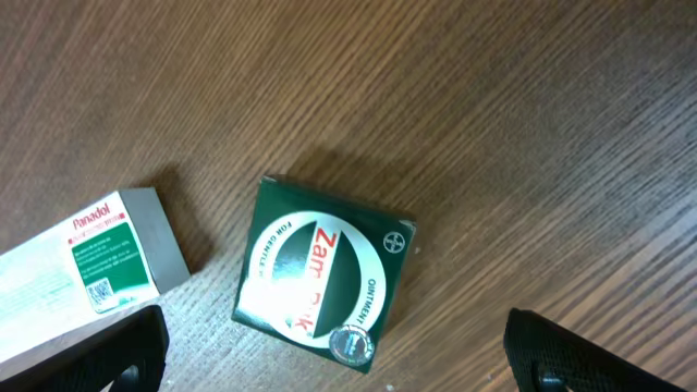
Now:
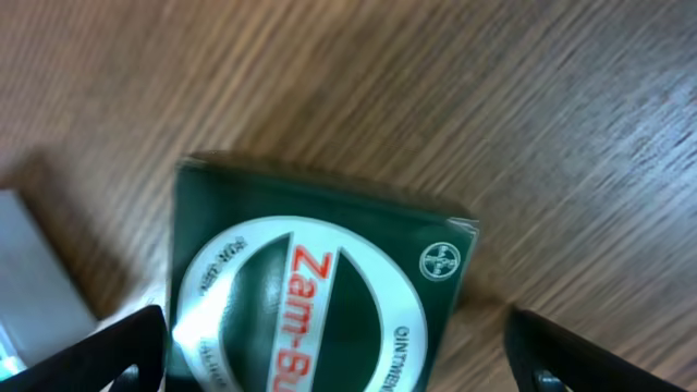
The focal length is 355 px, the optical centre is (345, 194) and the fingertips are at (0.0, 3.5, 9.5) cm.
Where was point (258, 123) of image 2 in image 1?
[303, 160]
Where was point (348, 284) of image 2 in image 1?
[344, 251]
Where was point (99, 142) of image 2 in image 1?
[208, 162]
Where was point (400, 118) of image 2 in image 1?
[385, 164]
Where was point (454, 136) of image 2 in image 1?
[417, 177]
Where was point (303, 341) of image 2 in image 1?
[317, 283]
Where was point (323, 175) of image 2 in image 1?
[338, 193]
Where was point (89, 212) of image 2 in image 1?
[196, 204]
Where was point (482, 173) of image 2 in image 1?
[434, 200]
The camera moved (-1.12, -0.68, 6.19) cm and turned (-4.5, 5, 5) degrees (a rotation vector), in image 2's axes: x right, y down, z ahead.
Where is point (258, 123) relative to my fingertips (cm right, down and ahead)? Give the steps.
Match in image 1: (303, 160)
Lens distortion: small
With the camera's turn undone = (303, 160) rotated by (4.5, -5, -5) degrees = (266, 136)
Parallax in y = 136 - 123 = 13 px
Pixels from centre = 136 - 194 = -58 px
Depth = (focal length × move down - pixels from centre × move ahead) / parallax = (355 × (-0.68) - (-58) × 6.19) / 13 = (-241.4 - (-359.02)) / 13 = 117.62 / 13 = 9.0 cm
Right of the camera = (x - centre x) × depth / focal length = (258 - 345) × 9.0 / 355 = -2.2 cm
Down from the camera = (y - centre y) × depth / focal length = (123 - 194) × 9.0 / 355 = -1.8 cm
From the fingertips = (right, down, depth) - fingertips = (-2.2, -1.8, 9.0) - (0.0, 3.5, 9.5) = (-2.2, -5.3, -0.5) cm
Between the fingers? no
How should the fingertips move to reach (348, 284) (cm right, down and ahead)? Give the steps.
Match in image 1: (344, 251)
Lens distortion: small
With the camera's turn undone = (344, 251) rotated by (4.5, -5, -5) degrees = (317, 224)
Parallax in y = 224 - 284 = -60 px
Pixels from centre = 224 - 194 = 30 px
Depth = (focal length × move down - pixels from centre × move ahead) / parallax = (355 × (-0.68) - 30 × 6.19) / (-60) = (-241.4 - 185.7) / (-60) = -427.1 / (-60) = 7.1 cm
Right of the camera = (x - centre x) × depth / focal length = (348 - 345) × 7.1 / 355 = 0.1 cm
Down from the camera = (y - centre y) × depth / focal length = (284 - 194) × 7.1 / 355 = 1.8 cm
From the fingertips = (right, down, depth) - fingertips = (0.1, 1.8, 7.1) - (0.0, 3.5, 9.5) = (0.1, -1.7, -2.4) cm
Between the fingers? no
